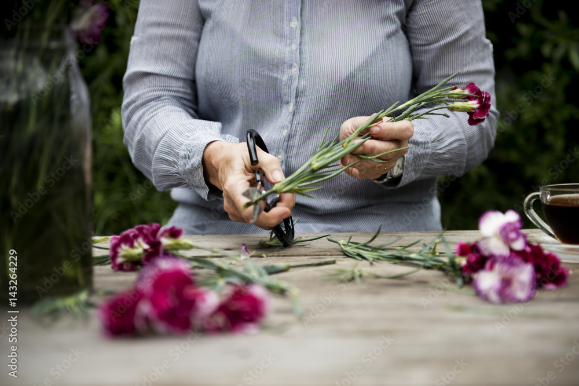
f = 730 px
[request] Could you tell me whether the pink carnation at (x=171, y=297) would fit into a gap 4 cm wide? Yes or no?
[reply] no
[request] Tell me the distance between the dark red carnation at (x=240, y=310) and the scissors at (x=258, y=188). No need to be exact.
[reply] 11 in
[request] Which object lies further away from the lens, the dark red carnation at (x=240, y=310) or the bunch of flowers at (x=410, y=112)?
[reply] the bunch of flowers
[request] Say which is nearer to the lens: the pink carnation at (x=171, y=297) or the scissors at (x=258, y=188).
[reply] the pink carnation
